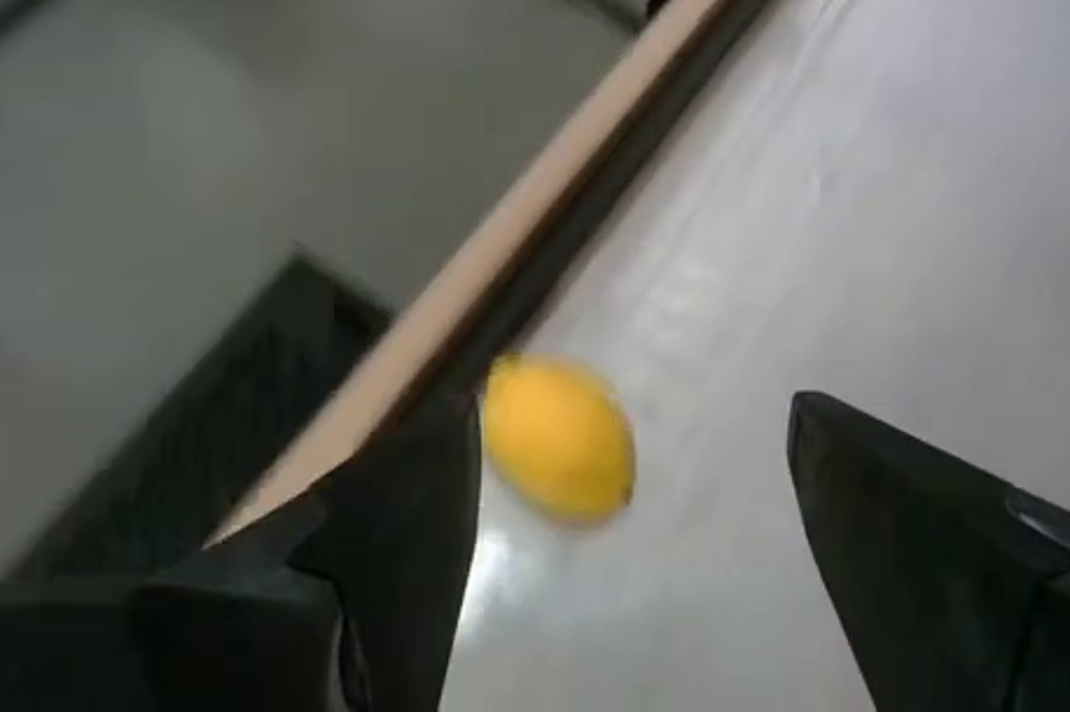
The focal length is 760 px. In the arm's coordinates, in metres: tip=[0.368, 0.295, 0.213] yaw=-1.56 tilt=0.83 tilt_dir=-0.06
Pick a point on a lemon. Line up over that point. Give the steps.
Lemon: at (554, 428)
Spot straight below the gripper: (559, 592)
Error right in the image ≈ -0.003 m
Error up in the image ≈ 0.052 m
Image right, in the arm's axes = (cos(yaw), sin(yaw)) = (cos(-1.56), sin(-1.56)) = (0.011, -1.000)
Image up, in the arm's axes = (-sin(yaw), cos(yaw)) = (1.000, 0.011)
Move = error right × image right + error up × image up = -0.003 × (0.011, -1.000) + 0.052 × (1.000, 0.011) = (0.052, 0.004) m
New position = tip + move = (0.368, 0.295) + (0.052, 0.004) = (0.420, 0.299) m
Length of the move = √(0.052² + 0.004²) = 0.052 m
Lined up before moving (within 0.02 m)? 0.052 ≥ 0.02, so no
